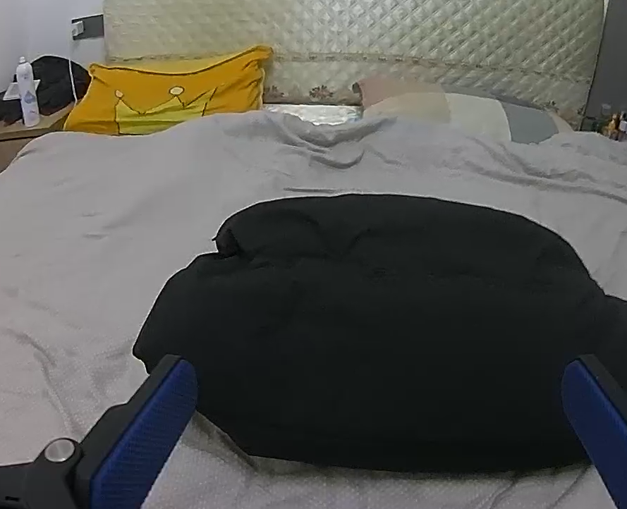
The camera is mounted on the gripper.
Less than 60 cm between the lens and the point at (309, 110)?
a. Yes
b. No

b.

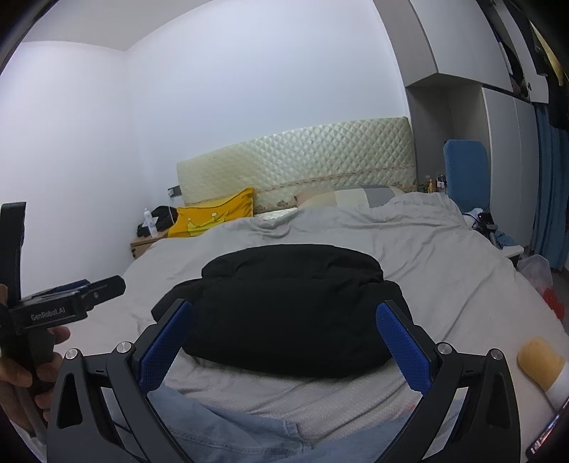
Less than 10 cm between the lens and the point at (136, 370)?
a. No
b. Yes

b.

